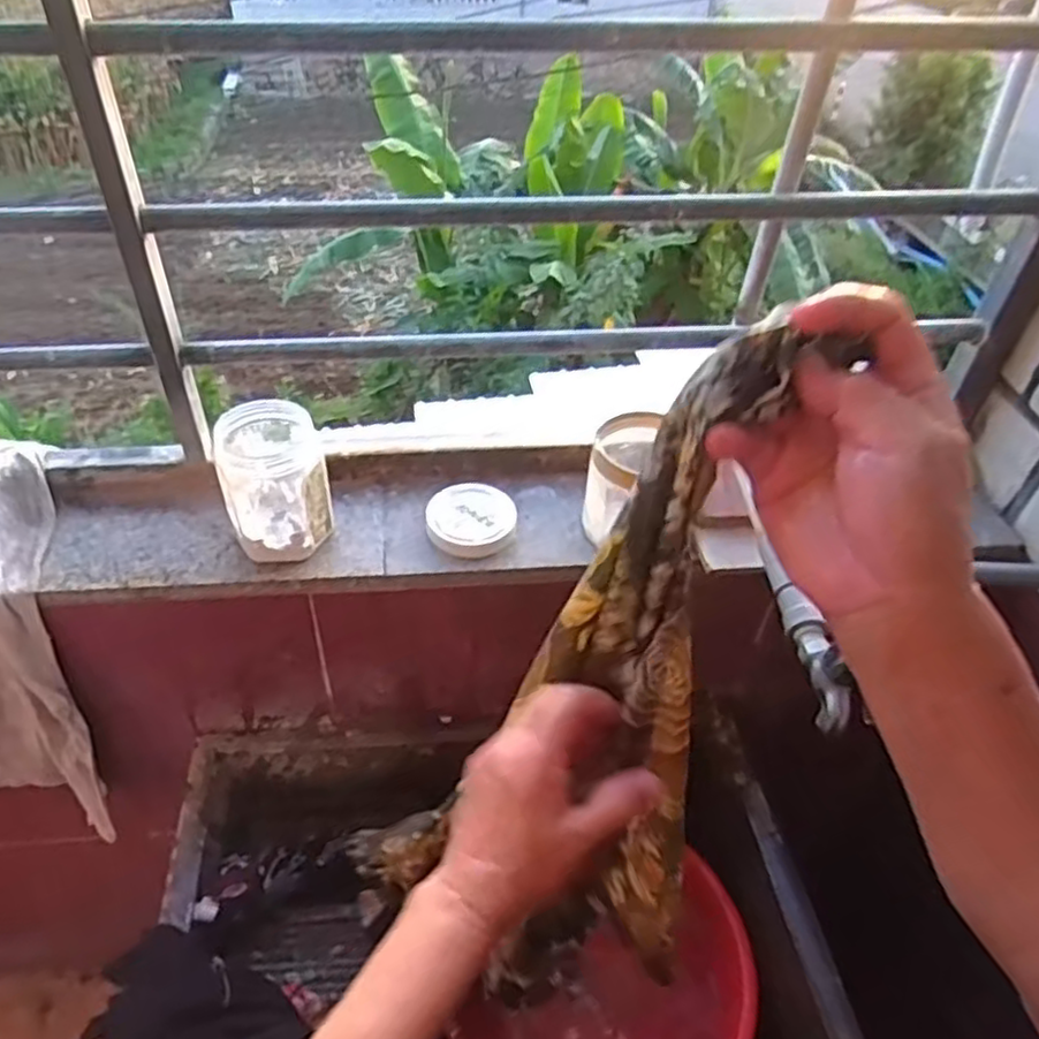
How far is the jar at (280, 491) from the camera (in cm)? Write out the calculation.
Edges: (255, 400), (296, 562)
True size ≈ 15.3 cm
Apparent size = √((296 - 255)² + (562 - 400)²) = 167 px
Focal length ≈ 780 px
Distance from the camera = focal length × true size / apparent size = 780 × 15.3 / 167 = 71.5 cm
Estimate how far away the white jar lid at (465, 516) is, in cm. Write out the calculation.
Edges: (424, 521), (518, 521)
True size ≈ 9.0 cm
Apparent size = 518 - 424 = 94 px
Distance from the camera = focal length × true size / apparent size = 780 × 9.0 / 94 = 74.7 cm
